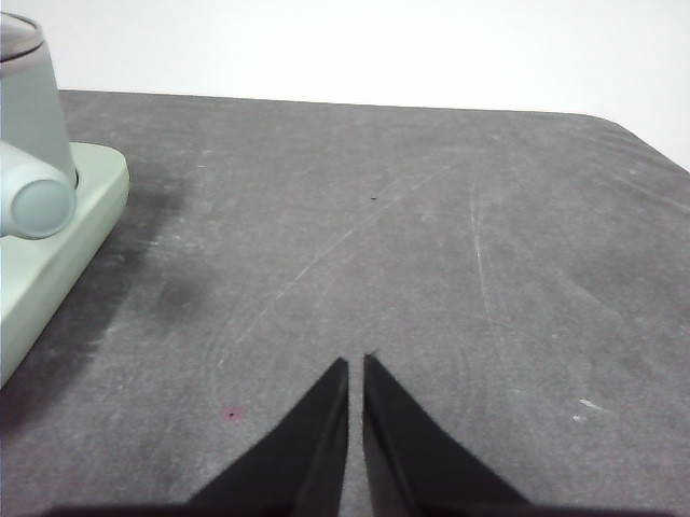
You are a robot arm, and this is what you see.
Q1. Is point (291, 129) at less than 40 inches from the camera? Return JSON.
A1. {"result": true}

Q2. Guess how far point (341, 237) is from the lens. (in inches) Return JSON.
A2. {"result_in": 15}

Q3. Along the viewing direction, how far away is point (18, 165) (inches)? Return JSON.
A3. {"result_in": 7}

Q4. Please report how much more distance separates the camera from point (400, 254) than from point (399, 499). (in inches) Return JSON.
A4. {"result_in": 12}

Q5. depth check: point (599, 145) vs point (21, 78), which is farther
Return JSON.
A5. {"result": "point (599, 145)"}

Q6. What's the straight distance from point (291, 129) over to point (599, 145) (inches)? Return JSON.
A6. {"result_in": 15}

